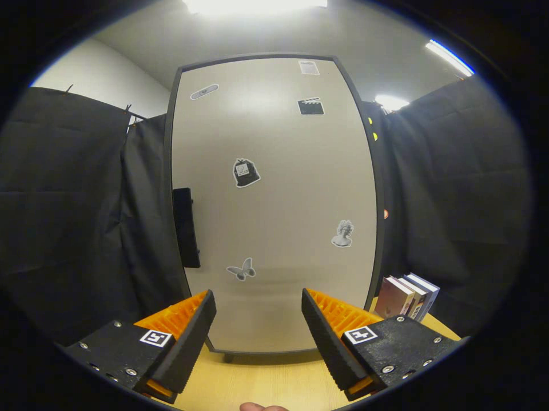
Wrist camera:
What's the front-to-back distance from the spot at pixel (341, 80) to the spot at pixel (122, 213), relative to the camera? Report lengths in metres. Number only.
0.563
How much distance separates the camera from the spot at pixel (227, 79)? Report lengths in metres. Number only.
0.293
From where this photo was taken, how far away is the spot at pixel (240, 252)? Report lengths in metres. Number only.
0.308
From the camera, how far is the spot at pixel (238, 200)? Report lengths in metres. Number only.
0.303
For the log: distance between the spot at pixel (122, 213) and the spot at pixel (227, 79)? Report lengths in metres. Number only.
1.040
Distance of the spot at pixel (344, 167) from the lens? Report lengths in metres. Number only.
0.296
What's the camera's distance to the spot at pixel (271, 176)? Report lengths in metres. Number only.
0.300
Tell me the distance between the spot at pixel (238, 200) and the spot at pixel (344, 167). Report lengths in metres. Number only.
0.188
